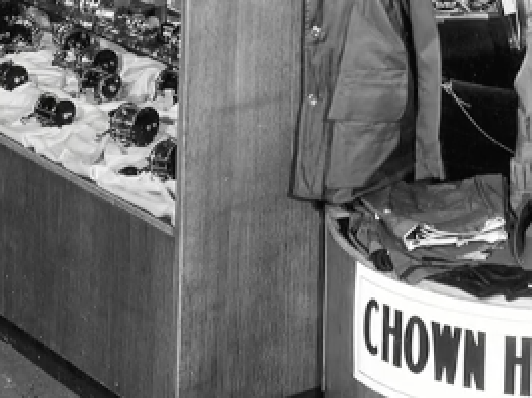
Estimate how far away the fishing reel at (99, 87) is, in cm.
544.9
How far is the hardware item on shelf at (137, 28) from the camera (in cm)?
514.5
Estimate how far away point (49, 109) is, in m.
5.410
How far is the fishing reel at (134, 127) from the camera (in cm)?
521.9
